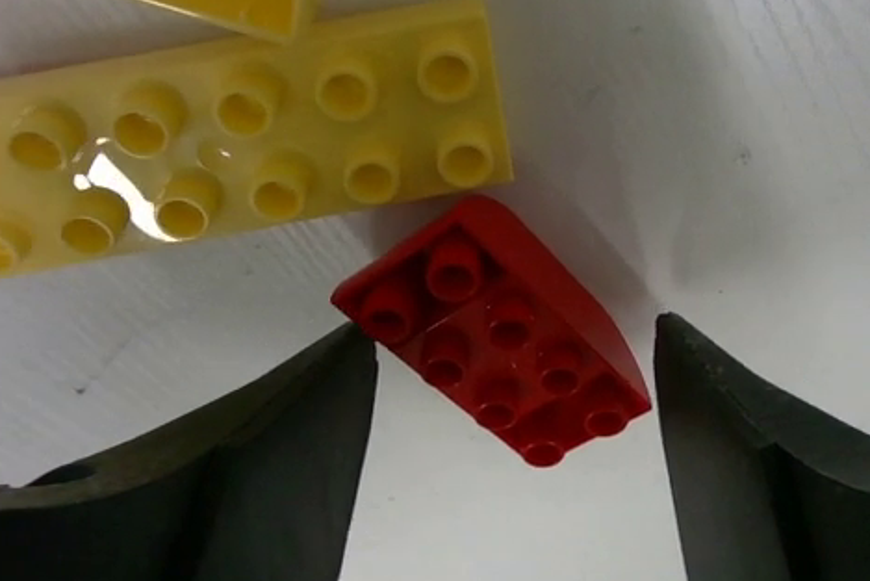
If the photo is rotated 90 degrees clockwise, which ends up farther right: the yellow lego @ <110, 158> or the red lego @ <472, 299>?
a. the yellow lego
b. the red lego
a
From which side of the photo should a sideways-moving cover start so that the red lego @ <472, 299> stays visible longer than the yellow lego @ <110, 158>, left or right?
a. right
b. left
b
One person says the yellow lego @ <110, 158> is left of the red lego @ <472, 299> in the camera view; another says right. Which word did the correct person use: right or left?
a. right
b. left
b
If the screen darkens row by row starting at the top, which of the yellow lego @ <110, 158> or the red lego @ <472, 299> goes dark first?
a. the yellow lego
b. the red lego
a
